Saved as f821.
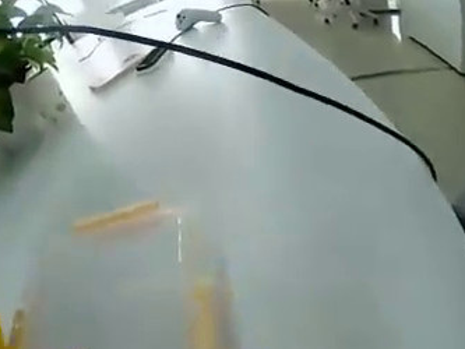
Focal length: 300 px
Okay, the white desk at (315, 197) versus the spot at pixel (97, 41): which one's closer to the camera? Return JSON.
{"result": "white desk at (315, 197)"}

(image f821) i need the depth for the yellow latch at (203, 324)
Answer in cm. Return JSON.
{"result_cm": 17.8}

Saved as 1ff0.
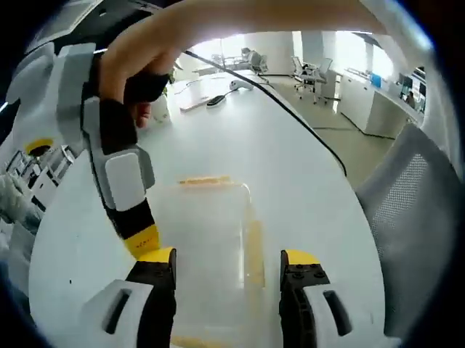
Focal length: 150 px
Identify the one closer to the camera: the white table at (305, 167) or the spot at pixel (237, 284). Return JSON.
{"result": "spot at pixel (237, 284)"}

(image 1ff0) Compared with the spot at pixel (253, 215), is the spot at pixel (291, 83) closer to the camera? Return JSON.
{"result": false}

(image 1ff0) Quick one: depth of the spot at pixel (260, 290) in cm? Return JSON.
{"result_cm": 14.5}

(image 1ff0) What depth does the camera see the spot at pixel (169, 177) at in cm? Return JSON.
{"result_cm": 30.4}

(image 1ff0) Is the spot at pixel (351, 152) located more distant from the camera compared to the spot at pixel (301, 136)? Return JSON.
{"result": true}

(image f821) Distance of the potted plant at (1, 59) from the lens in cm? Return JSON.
{"result_cm": 36.9}

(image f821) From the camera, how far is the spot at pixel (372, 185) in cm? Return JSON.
{"result_cm": 22.9}

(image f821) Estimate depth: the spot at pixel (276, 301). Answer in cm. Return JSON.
{"result_cm": 18.0}

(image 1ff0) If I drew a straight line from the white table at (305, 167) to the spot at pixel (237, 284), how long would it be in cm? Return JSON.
{"result_cm": 23.2}

